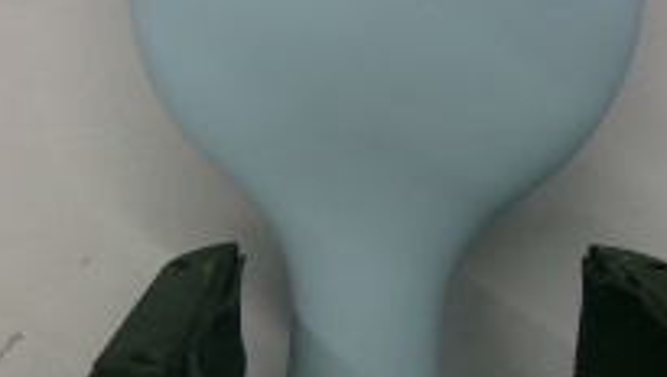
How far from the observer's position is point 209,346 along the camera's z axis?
0.077 meters

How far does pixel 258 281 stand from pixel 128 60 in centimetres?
4.8

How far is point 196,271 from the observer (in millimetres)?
89

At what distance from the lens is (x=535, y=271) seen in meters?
0.123

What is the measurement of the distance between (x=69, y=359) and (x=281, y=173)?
64 millimetres

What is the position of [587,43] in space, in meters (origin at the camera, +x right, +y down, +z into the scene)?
(0.029, -0.016, 0.082)

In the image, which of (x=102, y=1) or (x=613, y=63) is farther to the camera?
(x=102, y=1)

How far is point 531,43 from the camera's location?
3.19 inches

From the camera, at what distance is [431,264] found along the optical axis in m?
0.082

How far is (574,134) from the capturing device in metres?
0.082

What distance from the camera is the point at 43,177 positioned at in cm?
12.9

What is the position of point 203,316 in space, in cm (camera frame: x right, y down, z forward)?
(-1.4, 1.4, 7.8)

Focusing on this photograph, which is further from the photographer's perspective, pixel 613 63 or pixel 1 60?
pixel 1 60

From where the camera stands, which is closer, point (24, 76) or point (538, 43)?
point (538, 43)

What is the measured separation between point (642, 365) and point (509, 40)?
3.9 cm

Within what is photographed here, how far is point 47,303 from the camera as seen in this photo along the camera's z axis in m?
0.123

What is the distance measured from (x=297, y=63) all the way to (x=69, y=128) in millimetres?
66

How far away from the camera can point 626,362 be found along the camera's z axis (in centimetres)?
8.0

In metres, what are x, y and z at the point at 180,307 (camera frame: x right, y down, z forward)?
(-0.017, 0.013, 0.079)

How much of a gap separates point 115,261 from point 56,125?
2.8 centimetres

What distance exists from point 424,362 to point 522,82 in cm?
3.4
